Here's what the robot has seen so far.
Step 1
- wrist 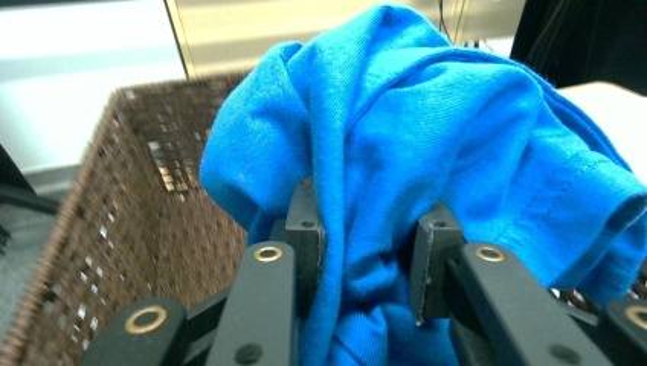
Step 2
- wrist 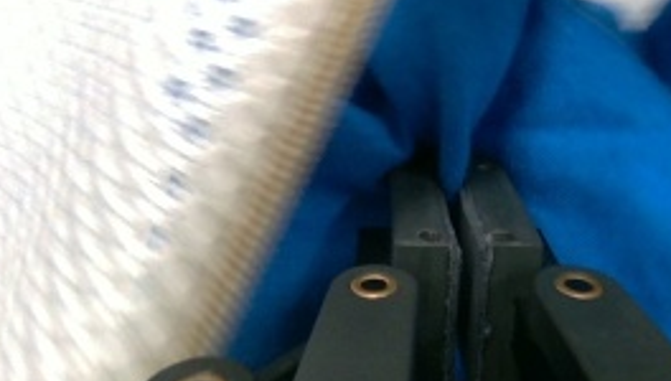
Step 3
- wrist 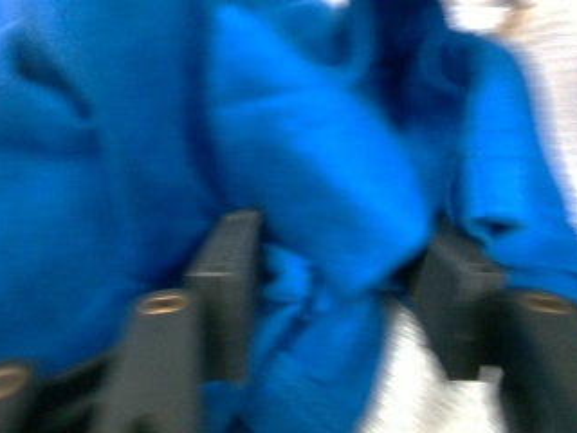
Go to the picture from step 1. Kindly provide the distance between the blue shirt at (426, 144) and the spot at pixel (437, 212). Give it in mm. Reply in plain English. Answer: Around 18 mm.
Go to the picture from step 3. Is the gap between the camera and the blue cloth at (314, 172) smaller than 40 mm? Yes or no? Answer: no
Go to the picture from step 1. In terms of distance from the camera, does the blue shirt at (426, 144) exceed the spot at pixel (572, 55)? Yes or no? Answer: no
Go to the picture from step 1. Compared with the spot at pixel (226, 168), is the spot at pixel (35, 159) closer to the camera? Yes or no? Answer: no
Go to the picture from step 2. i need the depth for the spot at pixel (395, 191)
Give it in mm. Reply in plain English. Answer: It's about 91 mm away.
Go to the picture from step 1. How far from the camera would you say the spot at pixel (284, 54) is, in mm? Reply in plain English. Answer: The camera is 108 mm from the spot at pixel (284, 54).
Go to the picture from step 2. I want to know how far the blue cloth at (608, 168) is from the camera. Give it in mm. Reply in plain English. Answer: 90 mm or so.
